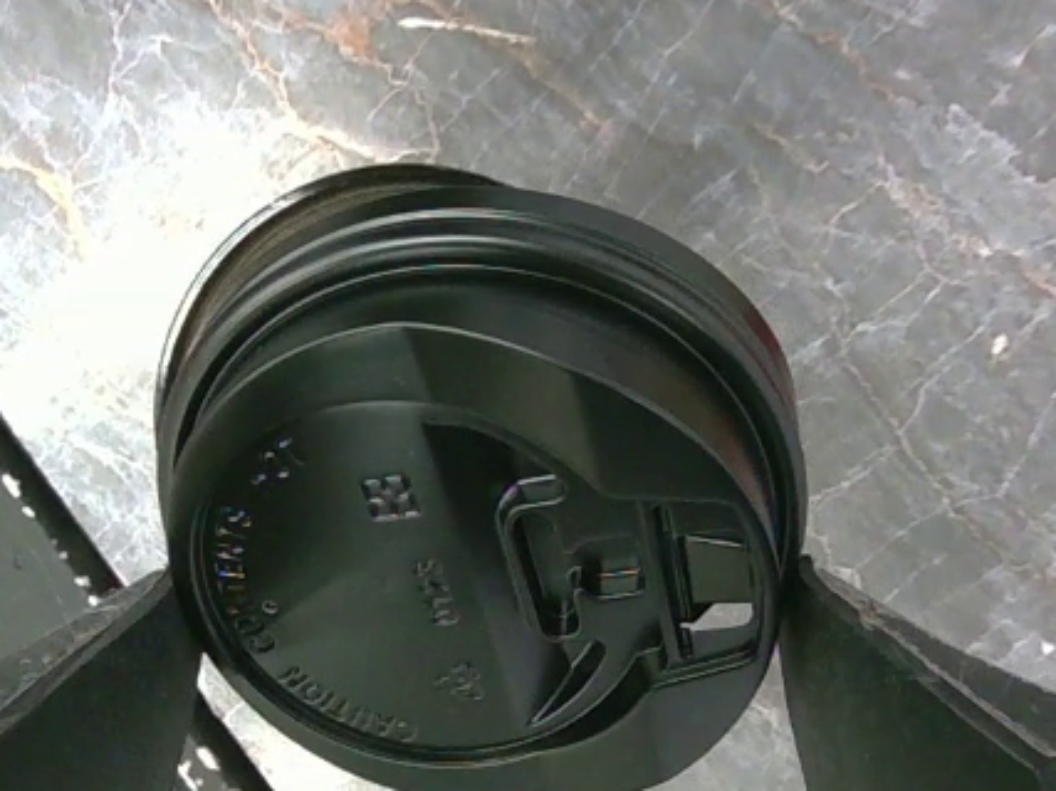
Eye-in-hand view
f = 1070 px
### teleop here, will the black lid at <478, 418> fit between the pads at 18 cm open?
yes

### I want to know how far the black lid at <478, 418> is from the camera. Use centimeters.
11.8

